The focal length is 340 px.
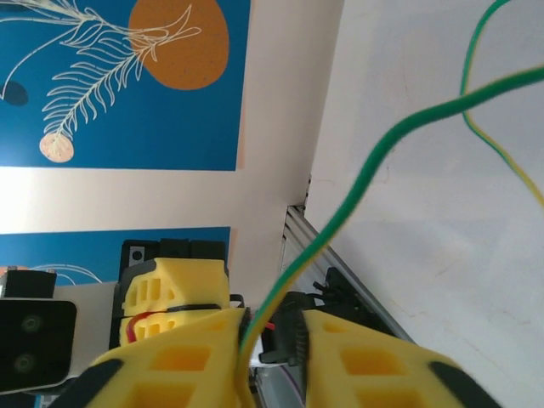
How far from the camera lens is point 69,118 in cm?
53.5

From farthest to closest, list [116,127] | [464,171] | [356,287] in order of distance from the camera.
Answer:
1. [116,127]
2. [356,287]
3. [464,171]

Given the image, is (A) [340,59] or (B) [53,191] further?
(B) [53,191]

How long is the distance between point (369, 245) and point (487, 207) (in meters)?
0.183

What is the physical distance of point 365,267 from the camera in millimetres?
470

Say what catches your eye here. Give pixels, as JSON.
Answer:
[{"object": "green-yellow cable", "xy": [382, 149]}]

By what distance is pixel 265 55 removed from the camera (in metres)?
0.584

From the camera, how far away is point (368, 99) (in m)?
0.459

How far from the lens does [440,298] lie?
1.134ft

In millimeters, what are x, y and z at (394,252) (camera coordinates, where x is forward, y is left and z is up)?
(413, -154, -59)

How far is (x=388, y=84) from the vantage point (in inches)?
16.50

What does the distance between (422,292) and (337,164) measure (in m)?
0.243

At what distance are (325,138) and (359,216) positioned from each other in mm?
163

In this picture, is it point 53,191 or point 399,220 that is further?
point 53,191

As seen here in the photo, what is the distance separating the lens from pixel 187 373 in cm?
6.0

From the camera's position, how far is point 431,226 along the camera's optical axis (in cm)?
35.7

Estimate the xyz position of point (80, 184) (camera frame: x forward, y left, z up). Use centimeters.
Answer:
(58.0, 33.2, 3.5)

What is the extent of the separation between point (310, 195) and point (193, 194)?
0.741ft
